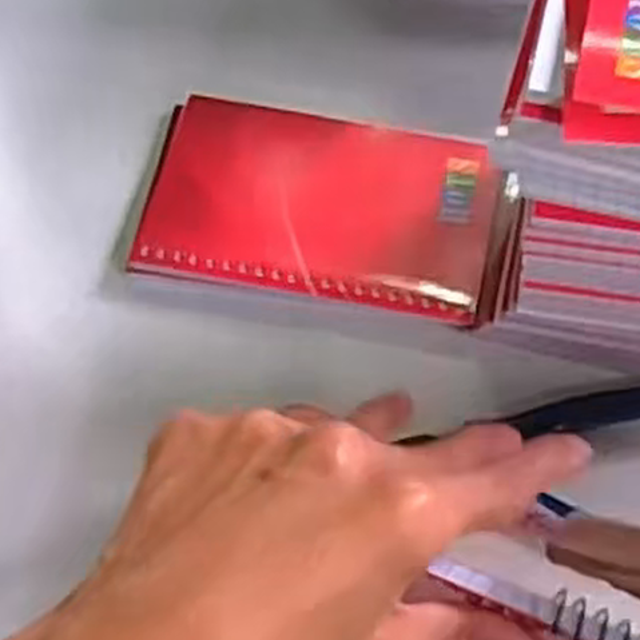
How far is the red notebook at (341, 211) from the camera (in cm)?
41.1
